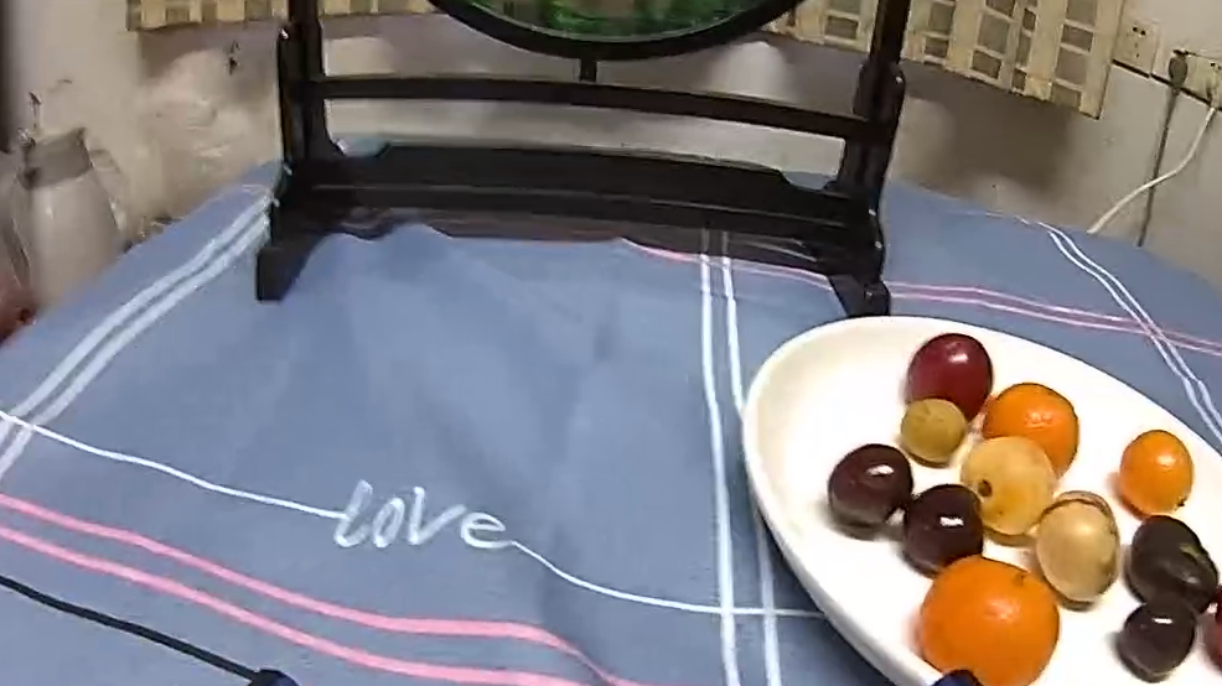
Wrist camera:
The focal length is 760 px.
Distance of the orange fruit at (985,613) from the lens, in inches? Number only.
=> 7.6
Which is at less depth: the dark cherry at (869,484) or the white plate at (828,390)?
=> dark cherry
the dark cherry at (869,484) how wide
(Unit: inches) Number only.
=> 1.3
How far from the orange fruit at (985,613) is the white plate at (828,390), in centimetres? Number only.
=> 14.2
